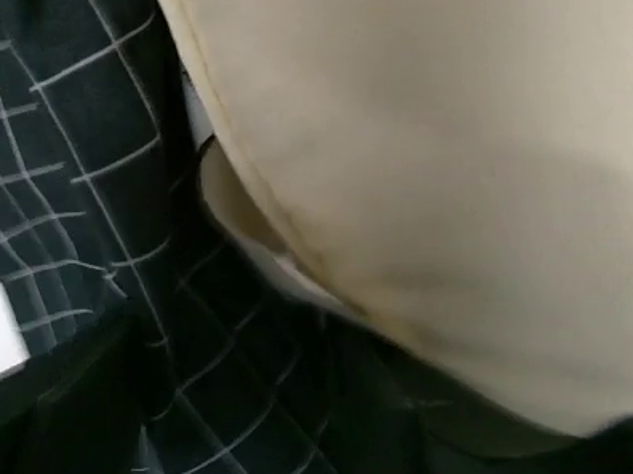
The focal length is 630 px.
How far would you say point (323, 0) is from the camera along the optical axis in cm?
11.9

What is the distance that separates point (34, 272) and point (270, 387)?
0.255 ft

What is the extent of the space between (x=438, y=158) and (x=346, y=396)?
50 mm

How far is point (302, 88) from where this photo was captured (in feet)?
0.415

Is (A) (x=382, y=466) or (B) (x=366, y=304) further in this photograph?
(B) (x=366, y=304)

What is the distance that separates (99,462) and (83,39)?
0.082 metres

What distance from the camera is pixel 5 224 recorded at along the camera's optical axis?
165 millimetres

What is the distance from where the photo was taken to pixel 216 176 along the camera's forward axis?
0.136 m

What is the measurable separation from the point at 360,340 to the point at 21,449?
0.062 metres

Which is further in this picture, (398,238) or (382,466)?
(398,238)

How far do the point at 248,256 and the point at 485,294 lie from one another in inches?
2.02

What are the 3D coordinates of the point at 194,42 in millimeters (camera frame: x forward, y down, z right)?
(127, -40, -25)

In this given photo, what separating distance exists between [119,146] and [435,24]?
0.067 meters

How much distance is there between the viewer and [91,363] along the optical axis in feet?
0.325

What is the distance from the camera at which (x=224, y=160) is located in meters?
0.136

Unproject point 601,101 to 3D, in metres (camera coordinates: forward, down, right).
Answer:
(0.117, -0.024, 0.051)

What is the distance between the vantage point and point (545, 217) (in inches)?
4.93

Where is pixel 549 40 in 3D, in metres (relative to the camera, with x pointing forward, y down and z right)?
(0.115, -0.035, 0.041)

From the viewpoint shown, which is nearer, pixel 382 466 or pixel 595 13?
pixel 382 466

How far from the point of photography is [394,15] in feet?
0.386

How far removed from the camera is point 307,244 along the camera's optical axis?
0.136 metres
